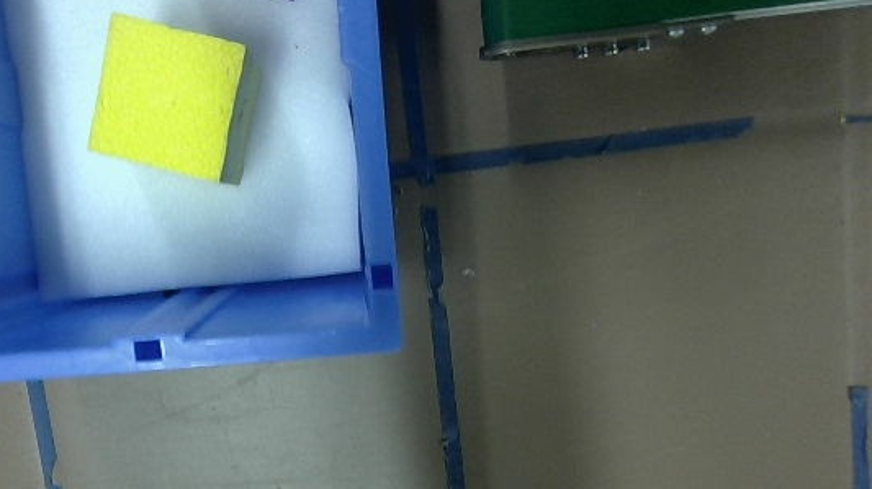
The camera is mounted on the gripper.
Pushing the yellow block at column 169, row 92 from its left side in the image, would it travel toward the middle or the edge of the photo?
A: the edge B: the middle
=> B: the middle
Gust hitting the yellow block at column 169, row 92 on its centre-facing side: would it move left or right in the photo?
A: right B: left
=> B: left
